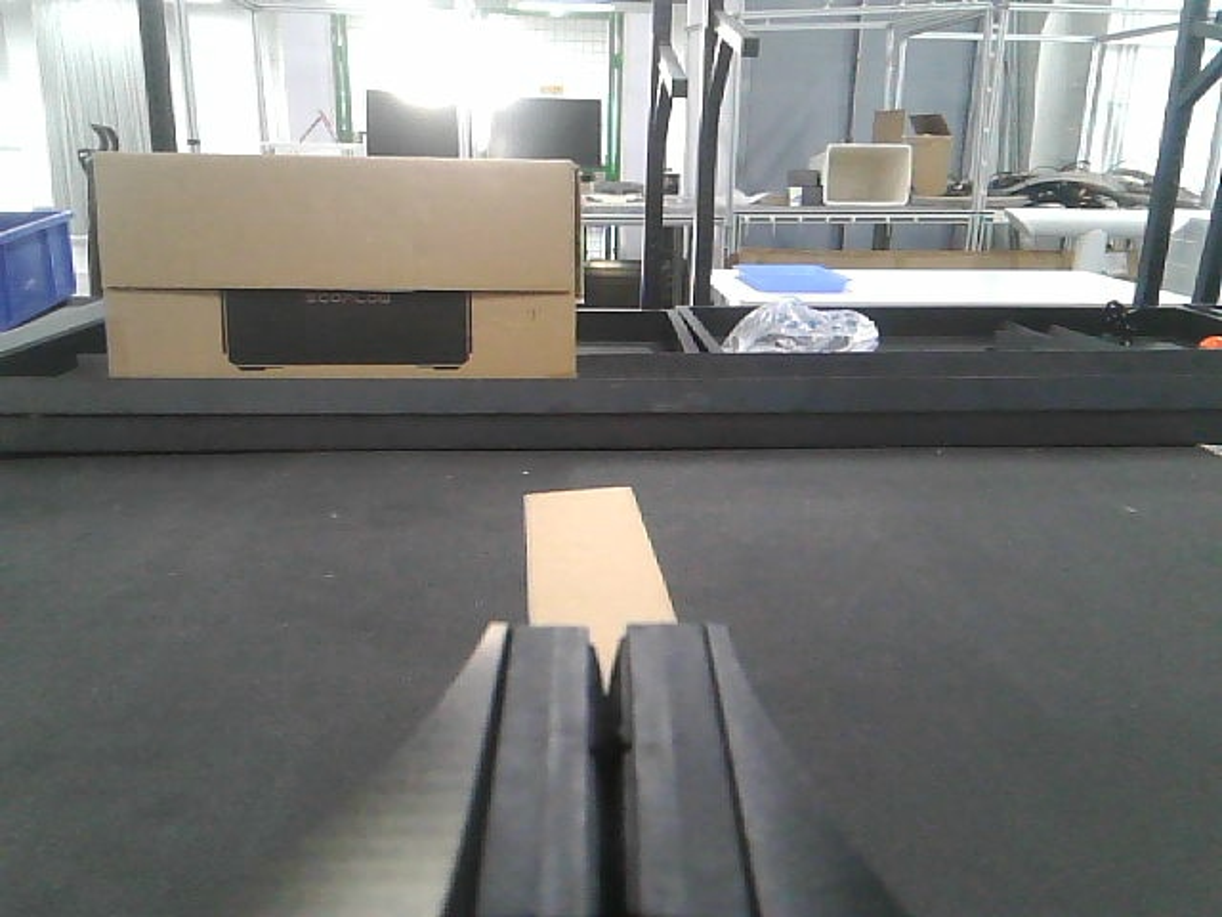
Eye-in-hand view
Q1. To centre the package in the frame, would a left or right pan of the camera help?
(A) right
(B) left
A1. (B)

Q2. Once the photo is flipped top to bottom, which side of the frame holds the package, right or left?
(A) left
(B) right
A2. (A)

